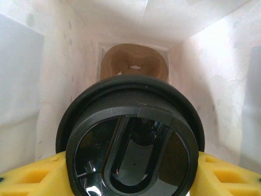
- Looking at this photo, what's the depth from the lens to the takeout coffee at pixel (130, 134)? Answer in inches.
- about 3.0in
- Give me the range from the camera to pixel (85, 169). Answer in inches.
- about 3.1in
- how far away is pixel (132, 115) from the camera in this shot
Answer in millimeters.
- about 73mm
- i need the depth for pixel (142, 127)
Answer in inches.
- about 3.0in
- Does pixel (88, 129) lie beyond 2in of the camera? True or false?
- true
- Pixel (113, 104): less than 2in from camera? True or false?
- false
